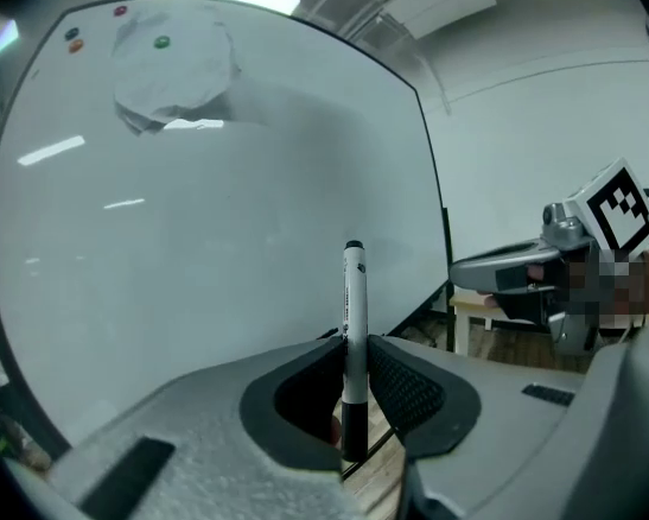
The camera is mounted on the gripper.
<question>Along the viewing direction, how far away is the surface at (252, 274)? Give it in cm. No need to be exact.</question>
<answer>It's 26 cm away.</answer>
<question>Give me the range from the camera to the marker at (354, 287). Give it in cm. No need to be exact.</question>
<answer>I'd say 12 cm.</answer>
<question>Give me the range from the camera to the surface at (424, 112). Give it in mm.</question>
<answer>It's about 1213 mm away.</answer>
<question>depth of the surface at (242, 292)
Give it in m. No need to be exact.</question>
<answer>About 0.25 m.</answer>
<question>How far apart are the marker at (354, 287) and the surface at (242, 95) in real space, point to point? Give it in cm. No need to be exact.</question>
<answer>Close to 35 cm.</answer>
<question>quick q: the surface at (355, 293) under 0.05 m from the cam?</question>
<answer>No</answer>
